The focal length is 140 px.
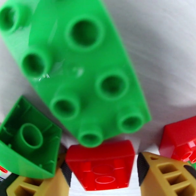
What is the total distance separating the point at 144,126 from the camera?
7.6 cm

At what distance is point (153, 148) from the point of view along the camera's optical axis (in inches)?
3.53

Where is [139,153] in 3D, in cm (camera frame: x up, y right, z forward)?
(-4.0, 3.0, 8.9)

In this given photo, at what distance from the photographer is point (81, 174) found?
0.212ft

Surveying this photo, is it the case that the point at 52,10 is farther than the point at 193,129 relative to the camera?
No

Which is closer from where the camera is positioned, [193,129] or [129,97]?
[129,97]

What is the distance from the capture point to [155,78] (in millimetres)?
60

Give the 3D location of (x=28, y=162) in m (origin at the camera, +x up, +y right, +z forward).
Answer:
(-0.025, -0.028, 0.043)

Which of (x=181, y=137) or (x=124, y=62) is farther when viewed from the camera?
(x=181, y=137)

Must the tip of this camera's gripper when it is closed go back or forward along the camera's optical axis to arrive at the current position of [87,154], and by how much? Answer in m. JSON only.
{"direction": "back", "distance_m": 0.030}

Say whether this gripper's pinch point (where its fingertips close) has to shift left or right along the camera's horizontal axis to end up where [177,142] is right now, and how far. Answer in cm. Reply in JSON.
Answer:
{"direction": "right", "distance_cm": 4.3}

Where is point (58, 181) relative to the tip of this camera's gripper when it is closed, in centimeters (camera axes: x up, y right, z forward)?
(0.1, -2.6, -2.9)

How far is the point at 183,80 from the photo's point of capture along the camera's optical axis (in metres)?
0.061

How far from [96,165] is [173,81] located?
2.31 inches

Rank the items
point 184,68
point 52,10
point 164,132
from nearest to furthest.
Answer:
point 52,10 < point 184,68 < point 164,132

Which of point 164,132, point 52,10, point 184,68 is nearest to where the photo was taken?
point 52,10

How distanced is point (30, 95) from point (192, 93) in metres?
0.090

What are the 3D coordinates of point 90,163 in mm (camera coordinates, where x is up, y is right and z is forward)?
(-33, -4, 63)

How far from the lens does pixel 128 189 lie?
5.41 inches

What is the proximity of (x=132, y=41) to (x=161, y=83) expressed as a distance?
0.026 m

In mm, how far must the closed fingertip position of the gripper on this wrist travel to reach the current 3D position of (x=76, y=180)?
46

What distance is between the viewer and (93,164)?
6.2cm

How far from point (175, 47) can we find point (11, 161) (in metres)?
0.089

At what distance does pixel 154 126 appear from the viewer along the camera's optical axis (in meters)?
0.077

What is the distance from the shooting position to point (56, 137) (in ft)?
0.205

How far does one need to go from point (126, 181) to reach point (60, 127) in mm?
54
